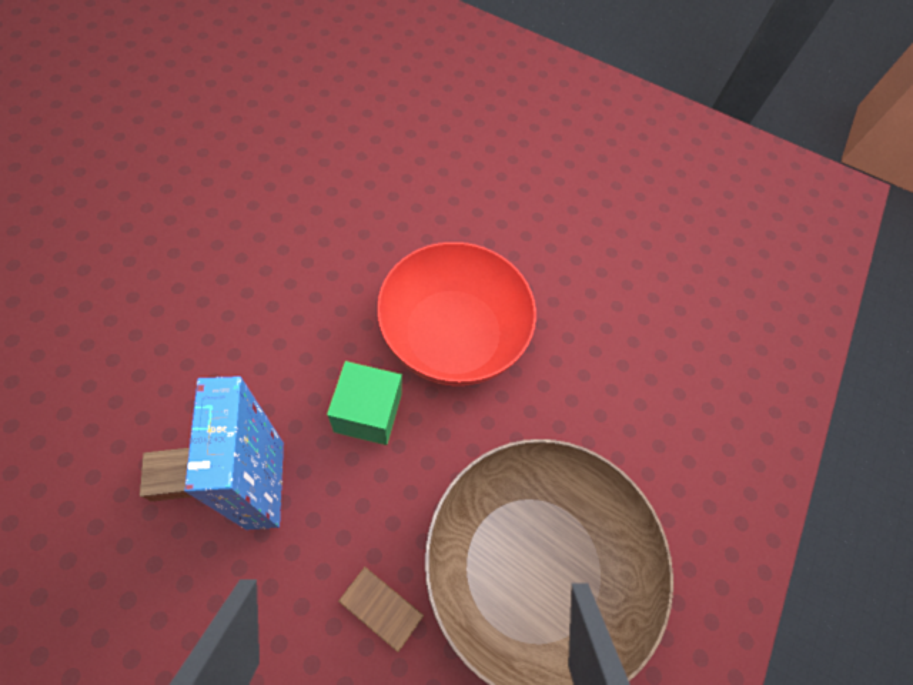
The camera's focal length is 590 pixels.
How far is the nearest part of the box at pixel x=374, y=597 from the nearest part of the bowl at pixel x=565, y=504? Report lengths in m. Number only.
0.021
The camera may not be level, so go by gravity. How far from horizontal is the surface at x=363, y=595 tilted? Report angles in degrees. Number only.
0
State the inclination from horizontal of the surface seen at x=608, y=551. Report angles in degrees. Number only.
38
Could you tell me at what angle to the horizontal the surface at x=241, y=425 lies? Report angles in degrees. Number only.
88
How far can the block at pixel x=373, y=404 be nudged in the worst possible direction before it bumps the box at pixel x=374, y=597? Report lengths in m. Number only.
0.098
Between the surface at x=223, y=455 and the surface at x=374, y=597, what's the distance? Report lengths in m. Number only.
0.175
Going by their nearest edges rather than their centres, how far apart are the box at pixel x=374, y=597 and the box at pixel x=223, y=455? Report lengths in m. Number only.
0.073
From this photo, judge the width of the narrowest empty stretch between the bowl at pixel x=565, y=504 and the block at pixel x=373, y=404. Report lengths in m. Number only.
0.068
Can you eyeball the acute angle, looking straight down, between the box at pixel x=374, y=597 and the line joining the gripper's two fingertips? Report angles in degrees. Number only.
36
